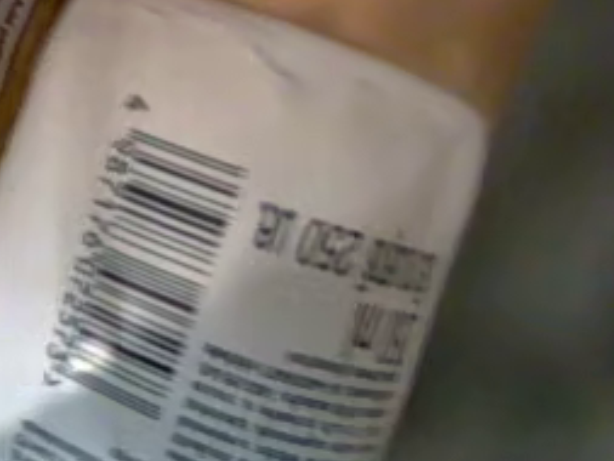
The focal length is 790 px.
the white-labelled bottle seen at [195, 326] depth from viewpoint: 7.1cm
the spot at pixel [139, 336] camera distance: 7.1cm
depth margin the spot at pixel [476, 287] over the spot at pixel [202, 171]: 4.5cm
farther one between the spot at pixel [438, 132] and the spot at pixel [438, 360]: the spot at pixel [438, 360]
